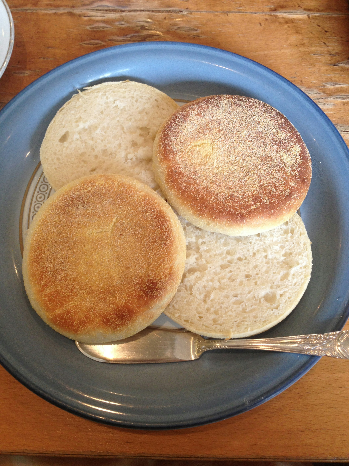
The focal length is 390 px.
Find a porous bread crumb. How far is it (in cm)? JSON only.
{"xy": [241, 279], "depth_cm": 22.7}
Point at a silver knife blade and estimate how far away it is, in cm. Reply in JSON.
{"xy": [147, 347], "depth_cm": 22.0}
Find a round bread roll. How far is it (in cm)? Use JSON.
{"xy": [102, 258], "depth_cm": 21.3}
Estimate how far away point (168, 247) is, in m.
0.213
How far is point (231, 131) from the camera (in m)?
0.237
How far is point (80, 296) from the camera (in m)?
0.210
